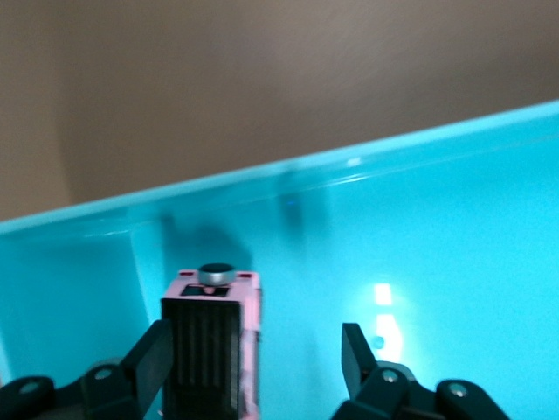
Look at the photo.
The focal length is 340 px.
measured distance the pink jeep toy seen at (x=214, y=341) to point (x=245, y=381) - 1.0 inches.
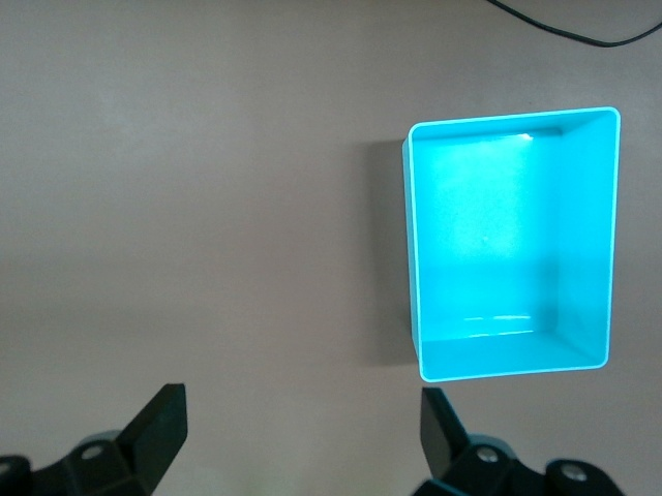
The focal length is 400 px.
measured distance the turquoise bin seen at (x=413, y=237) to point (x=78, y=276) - 19.1 inches.
